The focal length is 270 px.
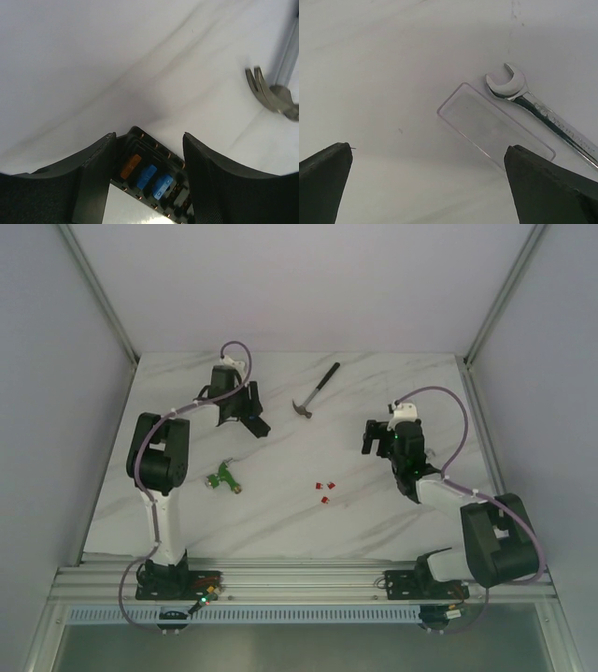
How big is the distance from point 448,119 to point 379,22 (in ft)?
0.401

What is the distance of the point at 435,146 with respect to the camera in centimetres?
23.1

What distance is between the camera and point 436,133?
0.234 meters

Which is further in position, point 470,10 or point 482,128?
point 470,10

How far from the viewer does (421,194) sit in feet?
0.720

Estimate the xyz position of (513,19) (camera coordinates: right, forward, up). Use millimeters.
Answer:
(62, 266, 89)

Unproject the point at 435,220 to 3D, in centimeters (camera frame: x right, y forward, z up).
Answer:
(-1.0, 21.3, -8.6)

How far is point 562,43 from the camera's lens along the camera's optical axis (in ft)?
0.842

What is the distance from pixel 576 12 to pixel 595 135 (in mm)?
119

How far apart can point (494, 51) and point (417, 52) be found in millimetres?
72

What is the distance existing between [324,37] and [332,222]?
0.205 m

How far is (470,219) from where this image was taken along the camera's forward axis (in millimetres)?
213

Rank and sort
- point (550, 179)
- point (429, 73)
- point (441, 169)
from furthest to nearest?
point (429, 73) > point (441, 169) > point (550, 179)

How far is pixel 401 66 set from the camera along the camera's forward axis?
0.254m

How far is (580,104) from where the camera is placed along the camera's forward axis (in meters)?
0.239

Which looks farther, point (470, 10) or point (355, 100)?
point (470, 10)

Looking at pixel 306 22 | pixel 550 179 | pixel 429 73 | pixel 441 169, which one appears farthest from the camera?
pixel 306 22

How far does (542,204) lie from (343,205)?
0.172m

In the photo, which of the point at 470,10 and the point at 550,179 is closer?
the point at 550,179

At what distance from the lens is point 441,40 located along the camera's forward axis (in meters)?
0.261

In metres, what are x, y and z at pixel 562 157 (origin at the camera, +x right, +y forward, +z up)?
(0.093, 0.226, -0.037)

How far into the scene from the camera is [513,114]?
0.779 feet

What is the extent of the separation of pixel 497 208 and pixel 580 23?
0.187 metres
